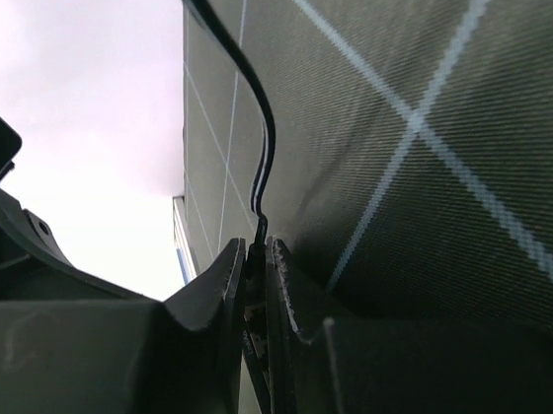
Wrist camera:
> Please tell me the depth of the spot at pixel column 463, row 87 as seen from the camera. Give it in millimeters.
About 63 mm.
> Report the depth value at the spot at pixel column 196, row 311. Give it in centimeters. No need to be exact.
8 cm, roughly.
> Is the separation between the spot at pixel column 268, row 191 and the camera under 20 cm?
yes
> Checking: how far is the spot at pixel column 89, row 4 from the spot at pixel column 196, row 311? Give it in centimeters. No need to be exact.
30 cm
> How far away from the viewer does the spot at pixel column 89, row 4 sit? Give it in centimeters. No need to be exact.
Approximately 28 cm.
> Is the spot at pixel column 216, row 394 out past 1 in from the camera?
yes
